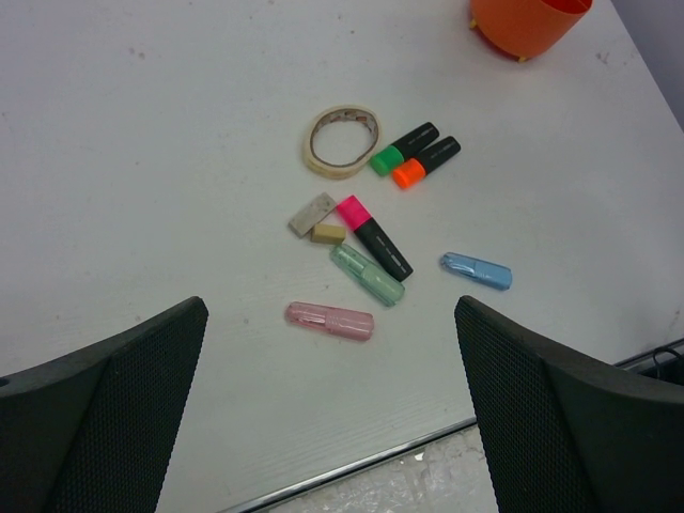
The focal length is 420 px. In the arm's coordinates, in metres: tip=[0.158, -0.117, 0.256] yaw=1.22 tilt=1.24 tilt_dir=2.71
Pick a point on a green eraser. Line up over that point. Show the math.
Green eraser: pixel (367, 275)
Going straight down, the gripper lands at: (266, 389)
Gap right in the picture ≈ 0.092 m
Gap up in the picture ≈ 0.112 m
Picture right, in the arm's axes = (cos(yaw), sin(yaw)) = (cos(1.22), sin(1.22)) = (0.344, 0.939)
Picture up, in the arm's axes = (-sin(yaw), cos(yaw)) = (-0.939, 0.344)
Move = gap right × picture right + gap up × picture up = 0.092 × (0.344, 0.939) + 0.112 × (-0.939, 0.344) = (-0.074, 0.125) m
New position = tip + move = (0.158, -0.117) + (-0.074, 0.125) = (0.084, 0.008) m
Length of the move = √((-0.074)² + 0.125²) = 0.145 m
Lined up before the move (within 0.02 m)? 0.145 ≥ 0.02, so no
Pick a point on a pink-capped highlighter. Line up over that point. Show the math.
Pink-capped highlighter: pixel (373, 236)
Going straight down, the gripper lands at: (266, 389)
Gap right in the picture ≈ 0.097 m
Gap up in the picture ≈ 0.153 m
Picture right, in the arm's axes = (cos(yaw), sin(yaw)) = (cos(1.22), sin(1.22)) = (0.344, 0.939)
Picture up, in the arm's axes = (-sin(yaw), cos(yaw)) = (-0.939, 0.344)
Move = gap right × picture right + gap up × picture up = 0.097 × (0.344, 0.939) + 0.153 × (-0.939, 0.344) = (-0.110, 0.144) m
New position = tip + move = (0.158, -0.117) + (-0.110, 0.144) = (0.048, 0.027) m
Length of the move = √((-0.110)² + 0.144²) = 0.181 m
Lined up before the move (within 0.02 m)? 0.181 ≥ 0.02, so no
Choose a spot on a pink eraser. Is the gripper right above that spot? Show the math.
Pink eraser: pixel (329, 319)
Going straight down, the gripper lands at: (266, 389)
Gap right in the picture ≈ 0.054 m
Gap up in the picture ≈ 0.065 m
Picture right, in the arm's axes = (cos(yaw), sin(yaw)) = (cos(1.22), sin(1.22)) = (0.344, 0.939)
Picture up, in the arm's axes = (-sin(yaw), cos(yaw)) = (-0.939, 0.344)
Move = gap right × picture right + gap up × picture up = 0.054 × (0.344, 0.939) + 0.065 × (-0.939, 0.344) = (-0.042, 0.073) m
New position = tip + move = (0.158, -0.117) + (-0.042, 0.073) = (0.116, -0.044) m
Length of the move = √((-0.042)² + 0.073²) = 0.084 m
Lined up (within 0.02 m)? 0.084 ≥ 0.02, so no
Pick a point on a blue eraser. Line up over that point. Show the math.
Blue eraser: pixel (477, 271)
Going straight down, the gripper lands at: (266, 389)
Gap right in the picture ≈ 0.220 m
Gap up in the picture ≈ 0.127 m
Picture right, in the arm's axes = (cos(yaw), sin(yaw)) = (cos(1.22), sin(1.22)) = (0.344, 0.939)
Picture up, in the arm's axes = (-sin(yaw), cos(yaw)) = (-0.939, 0.344)
Move = gap right × picture right + gap up × picture up = 0.220 × (0.344, 0.939) + 0.127 × (-0.939, 0.344) = (-0.044, 0.250) m
New position = tip + move = (0.158, -0.117) + (-0.044, 0.250) = (0.114, 0.133) m
Length of the move = √((-0.044)² + 0.250²) = 0.254 m
Lined up before the move (within 0.02 m)? 0.254 ≥ 0.02, so no
